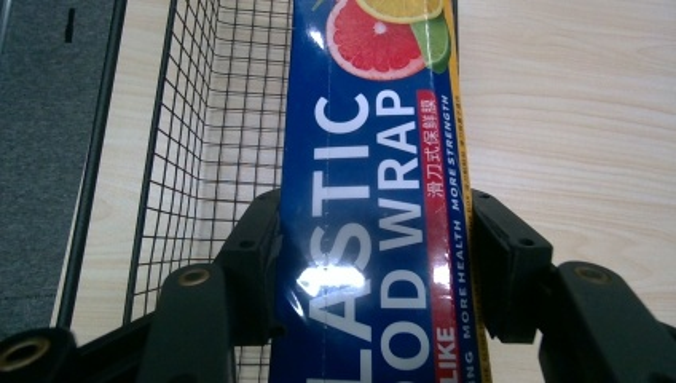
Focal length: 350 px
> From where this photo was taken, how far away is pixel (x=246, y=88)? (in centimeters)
24.7 centimeters.
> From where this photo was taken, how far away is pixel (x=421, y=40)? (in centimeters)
9.6 centimeters.
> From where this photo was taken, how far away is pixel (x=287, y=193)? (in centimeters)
8.8 centimeters.
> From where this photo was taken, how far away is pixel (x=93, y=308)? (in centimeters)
21.9 centimeters.
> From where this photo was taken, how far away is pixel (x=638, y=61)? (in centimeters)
28.4 centimeters.
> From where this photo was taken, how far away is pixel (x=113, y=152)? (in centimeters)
23.3 centimeters.
